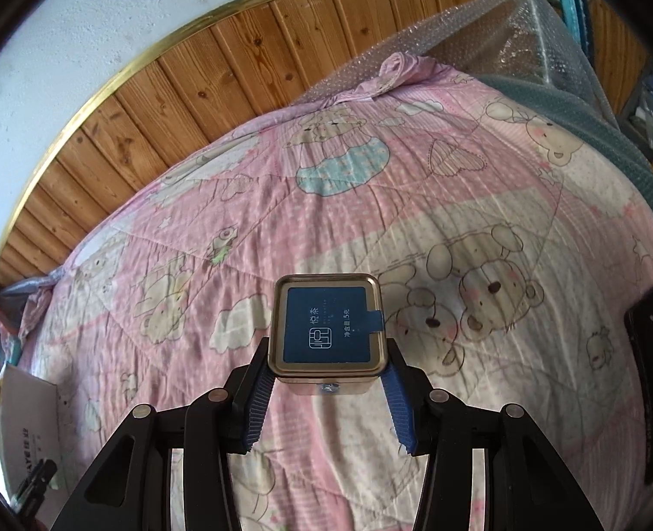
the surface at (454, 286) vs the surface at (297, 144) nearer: surface at (454, 286)
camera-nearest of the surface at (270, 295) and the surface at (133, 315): surface at (270, 295)
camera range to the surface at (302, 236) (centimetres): 23.9
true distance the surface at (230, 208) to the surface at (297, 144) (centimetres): 12.4
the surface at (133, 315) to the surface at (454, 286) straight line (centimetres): 34.0
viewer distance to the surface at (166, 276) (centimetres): 27.2
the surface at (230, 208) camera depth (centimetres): 30.0
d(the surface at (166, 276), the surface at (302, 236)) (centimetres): 17.2
